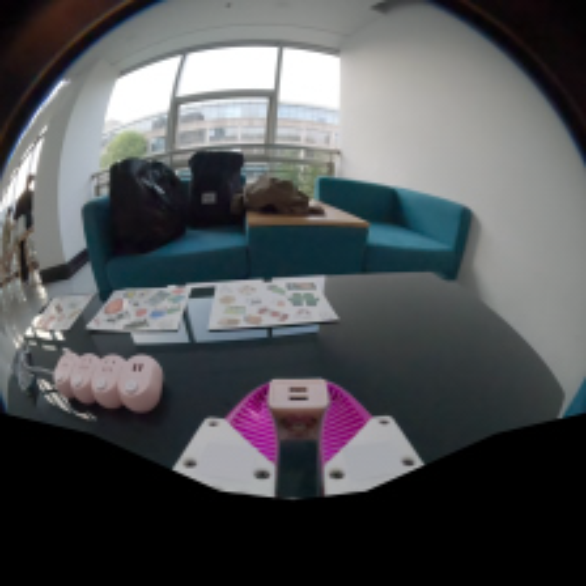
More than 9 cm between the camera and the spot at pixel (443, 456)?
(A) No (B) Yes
B
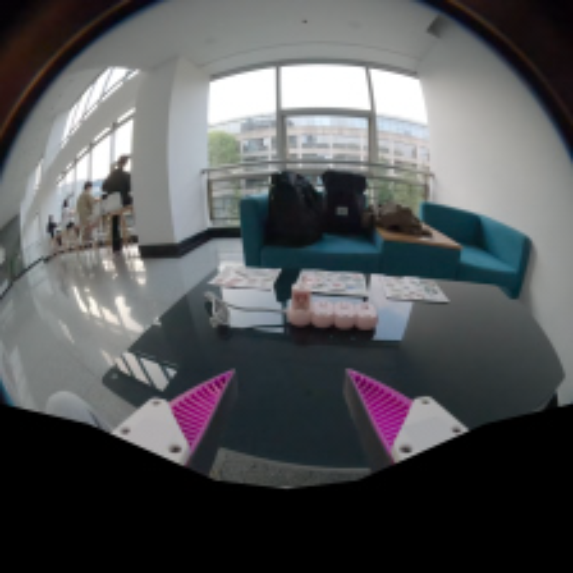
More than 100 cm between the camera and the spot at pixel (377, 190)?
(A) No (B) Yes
B
